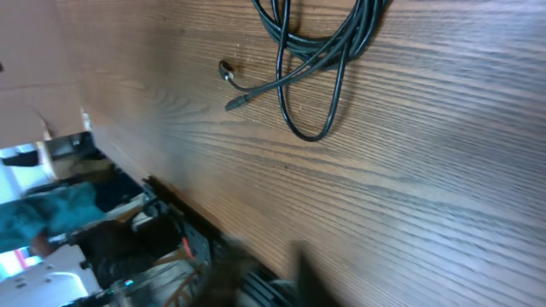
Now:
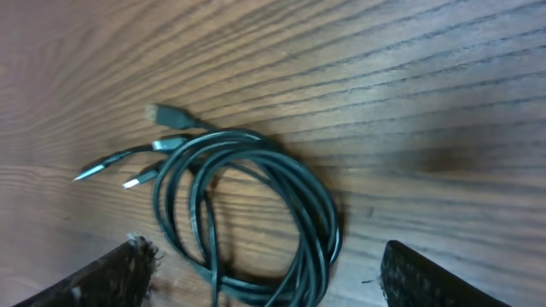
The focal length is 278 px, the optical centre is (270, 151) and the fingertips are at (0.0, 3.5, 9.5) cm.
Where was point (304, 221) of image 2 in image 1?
out of view
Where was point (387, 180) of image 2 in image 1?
out of view
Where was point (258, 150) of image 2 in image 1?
out of view
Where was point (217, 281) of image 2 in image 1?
[284, 35]
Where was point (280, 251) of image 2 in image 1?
[340, 11]
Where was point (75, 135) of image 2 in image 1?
out of view
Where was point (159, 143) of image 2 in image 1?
out of view
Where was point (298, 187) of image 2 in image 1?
out of view
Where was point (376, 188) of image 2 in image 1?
out of view
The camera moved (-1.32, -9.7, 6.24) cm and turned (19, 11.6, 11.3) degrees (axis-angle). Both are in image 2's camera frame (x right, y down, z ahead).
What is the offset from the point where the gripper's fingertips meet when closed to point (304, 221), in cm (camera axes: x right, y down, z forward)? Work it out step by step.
Same point in image 1: out of view, so can't triangulate
Depth by eye ≈ 14.3 cm
Right of the camera = (x - centre x) · depth / focal length = (304 - 270) · 14.3 / 278 = 1.7 cm
Down from the camera = (y - centre y) · depth / focal length = (221 - 151) · 14.3 / 278 = 3.6 cm
From the fingertips = (right, down, depth) - fingertips = (1.7, 3.6, 14.3) - (0.0, 3.5, 9.5) = (1.7, 0.1, 4.8) cm
Between the fingers? no
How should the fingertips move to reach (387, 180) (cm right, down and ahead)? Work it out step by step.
Same point in image 1: out of view, so can't triangulate
Depth by eye ≈ 13.3 cm
Right of the camera = (x - centre x) · depth / focal length = (387 - 270) · 13.3 / 278 = 5.6 cm
Down from the camera = (y - centre y) · depth / focal length = (180 - 151) · 13.3 / 278 = 1.4 cm
From the fingertips = (right, down, depth) - fingertips = (5.6, 1.4, 13.3) - (0.0, 3.5, 9.5) = (5.6, -2.1, 3.8) cm
Between the fingers? no
